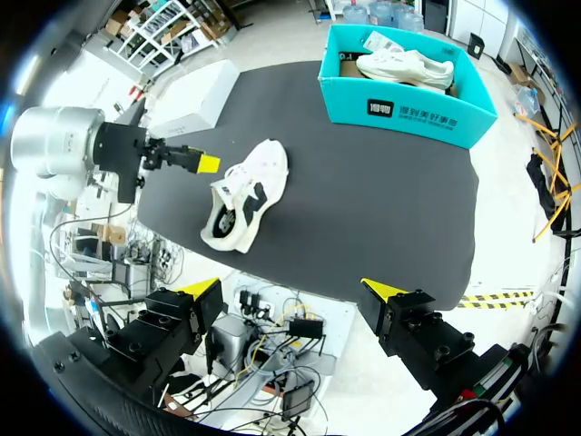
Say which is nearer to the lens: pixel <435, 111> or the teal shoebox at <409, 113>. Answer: Pixel <435, 111>.
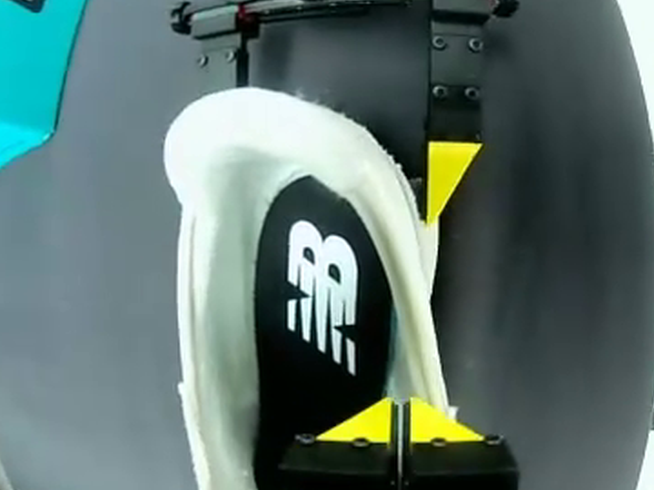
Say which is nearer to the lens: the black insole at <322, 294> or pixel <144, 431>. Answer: The black insole at <322, 294>.
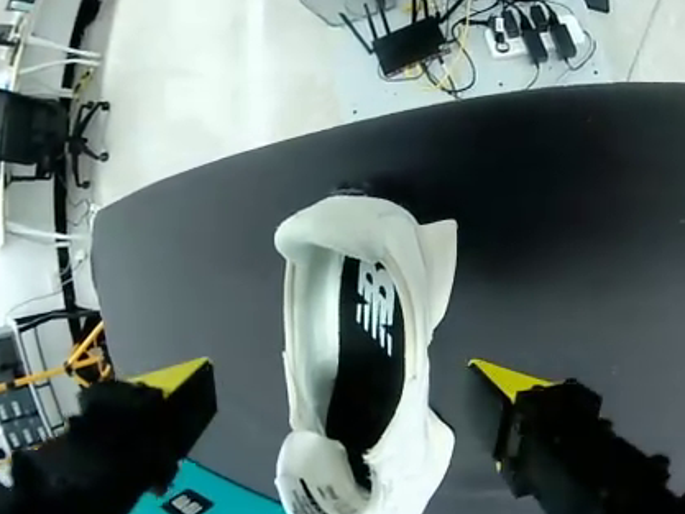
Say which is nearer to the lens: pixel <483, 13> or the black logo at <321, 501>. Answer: The black logo at <321, 501>.
